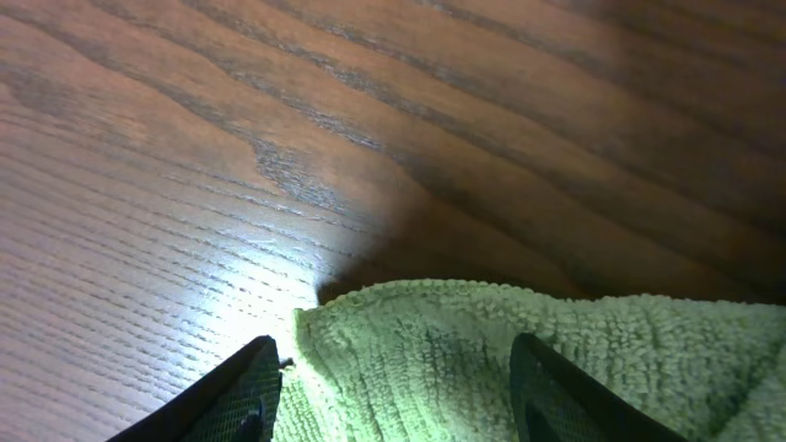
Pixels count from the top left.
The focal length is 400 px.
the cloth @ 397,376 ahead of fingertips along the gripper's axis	0.6 centimeters.
